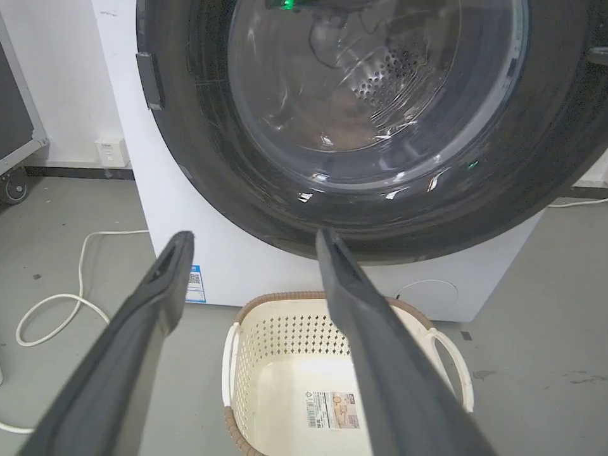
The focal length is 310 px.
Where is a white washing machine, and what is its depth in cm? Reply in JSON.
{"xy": [391, 121], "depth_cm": 41.5}
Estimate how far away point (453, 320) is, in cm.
59.9
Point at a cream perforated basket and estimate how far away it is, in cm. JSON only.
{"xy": [287, 366], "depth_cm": 55.9}
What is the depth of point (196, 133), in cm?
39.2
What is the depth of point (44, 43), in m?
0.892
